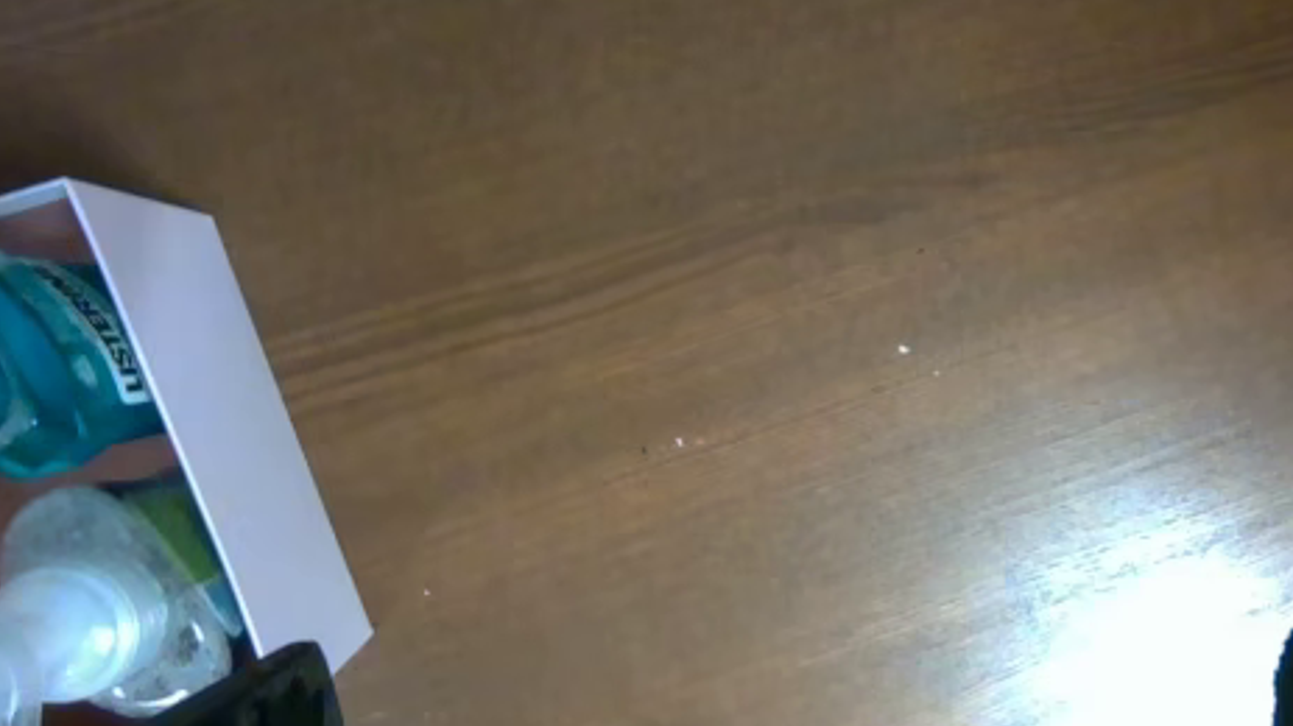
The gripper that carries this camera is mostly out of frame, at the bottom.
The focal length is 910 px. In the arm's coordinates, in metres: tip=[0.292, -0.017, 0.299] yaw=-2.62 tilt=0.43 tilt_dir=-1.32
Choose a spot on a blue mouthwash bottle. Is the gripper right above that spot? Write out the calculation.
Blue mouthwash bottle: at (15, 375)
Spot straight below the gripper: (690, 430)
Gap right in the picture ~ -0.188 m
Gap up in the picture ~ 0.028 m
Picture right, in the arm's axes = (cos(yaw), sin(yaw)) = (cos(-2.62), sin(-2.62)) = (-0.867, -0.498)
Picture up, in the arm's axes = (-sin(yaw), cos(yaw)) = (0.498, -0.867)
Move = gap right * picture right + gap up * picture up = -0.188 * (-0.867, -0.498) + 0.028 * (0.498, -0.867) = (0.177, 0.069) m
Target = tip + move = (0.292, -0.017) + (0.177, 0.069) = (0.469, 0.052) m
Length of the move = sqrt(0.177**2 + 0.069**2) = 0.190 m
Lined up (within 0.02 m)? 0.190 >= 0.02, so no
